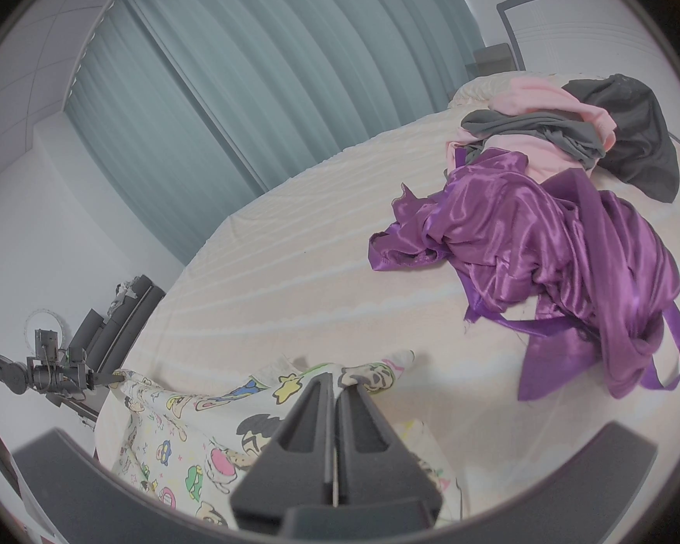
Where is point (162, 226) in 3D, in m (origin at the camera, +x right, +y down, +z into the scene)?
(-1.908, -0.497, 1.660)

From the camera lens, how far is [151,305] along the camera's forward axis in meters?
1.520

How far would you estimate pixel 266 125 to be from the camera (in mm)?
1064

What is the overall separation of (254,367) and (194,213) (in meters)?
1.932

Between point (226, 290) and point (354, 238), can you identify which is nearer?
point (354, 238)

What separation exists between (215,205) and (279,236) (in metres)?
1.437

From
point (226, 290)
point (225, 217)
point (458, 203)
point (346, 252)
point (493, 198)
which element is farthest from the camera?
point (225, 217)

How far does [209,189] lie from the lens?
4.524 ft

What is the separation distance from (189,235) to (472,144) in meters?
2.315

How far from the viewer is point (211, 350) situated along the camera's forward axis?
0.291 meters

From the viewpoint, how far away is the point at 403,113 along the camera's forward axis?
96.8cm

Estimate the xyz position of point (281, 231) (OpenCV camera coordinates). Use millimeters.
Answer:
(-152, -106, 505)

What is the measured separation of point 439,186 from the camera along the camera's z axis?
0.304 meters

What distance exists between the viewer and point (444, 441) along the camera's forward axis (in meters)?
0.100

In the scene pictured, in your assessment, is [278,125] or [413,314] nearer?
[413,314]

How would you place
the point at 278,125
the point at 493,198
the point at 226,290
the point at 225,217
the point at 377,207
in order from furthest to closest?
1. the point at 225,217
2. the point at 278,125
3. the point at 226,290
4. the point at 377,207
5. the point at 493,198

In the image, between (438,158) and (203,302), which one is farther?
(203,302)

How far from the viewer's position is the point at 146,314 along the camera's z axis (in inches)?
56.44

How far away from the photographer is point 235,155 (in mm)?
1198

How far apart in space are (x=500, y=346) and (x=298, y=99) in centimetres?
141.1

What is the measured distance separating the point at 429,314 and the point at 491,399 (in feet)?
0.288

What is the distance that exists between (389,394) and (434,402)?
35 mm

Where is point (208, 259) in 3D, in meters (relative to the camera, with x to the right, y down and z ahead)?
(-0.539, -0.050, 0.726)
